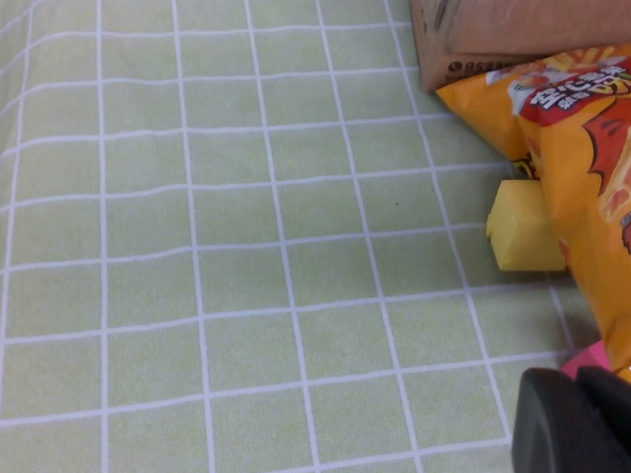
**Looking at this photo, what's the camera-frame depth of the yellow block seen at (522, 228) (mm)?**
339

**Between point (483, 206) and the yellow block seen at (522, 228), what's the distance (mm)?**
50

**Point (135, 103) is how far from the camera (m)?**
0.404

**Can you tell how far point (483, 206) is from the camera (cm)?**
38.7

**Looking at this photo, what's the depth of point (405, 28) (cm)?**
45.7

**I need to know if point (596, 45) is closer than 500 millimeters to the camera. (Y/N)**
Y

